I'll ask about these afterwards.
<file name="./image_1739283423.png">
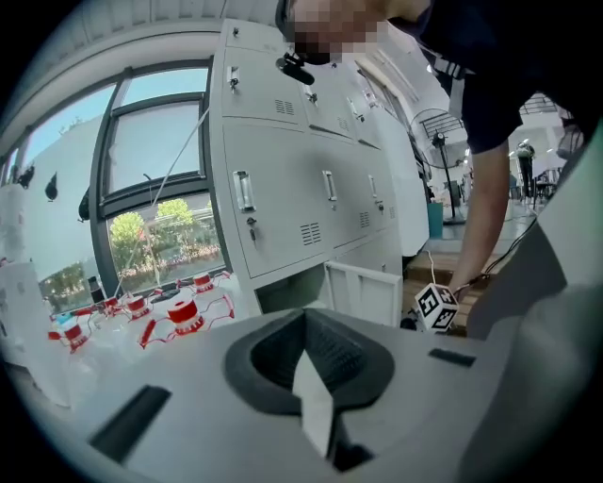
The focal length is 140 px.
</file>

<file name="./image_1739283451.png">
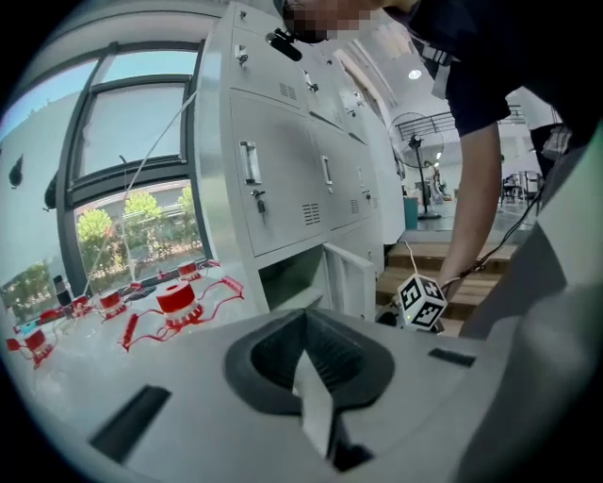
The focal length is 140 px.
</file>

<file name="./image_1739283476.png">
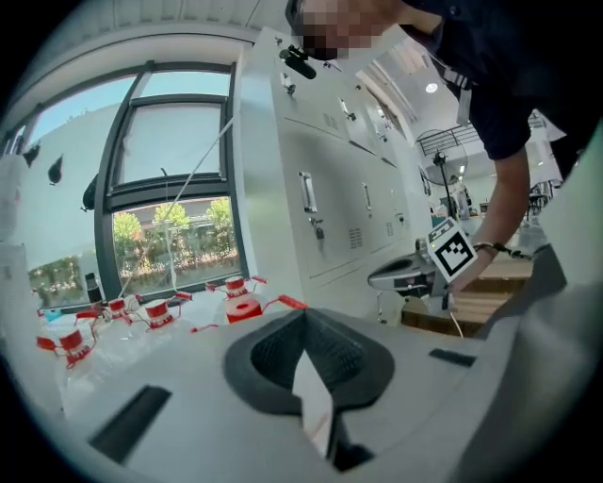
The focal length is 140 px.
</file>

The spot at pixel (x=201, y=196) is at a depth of 77.8 centimeters.
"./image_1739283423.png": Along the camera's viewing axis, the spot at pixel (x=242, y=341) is 6.3 centimeters out.
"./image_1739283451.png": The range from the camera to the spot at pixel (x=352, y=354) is 6.0 centimeters.
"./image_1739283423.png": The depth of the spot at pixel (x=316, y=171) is 47.5 centimeters.
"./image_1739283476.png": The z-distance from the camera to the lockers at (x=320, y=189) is 40.7 centimeters.
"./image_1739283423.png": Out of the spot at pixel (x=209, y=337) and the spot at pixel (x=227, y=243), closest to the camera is the spot at pixel (x=209, y=337).
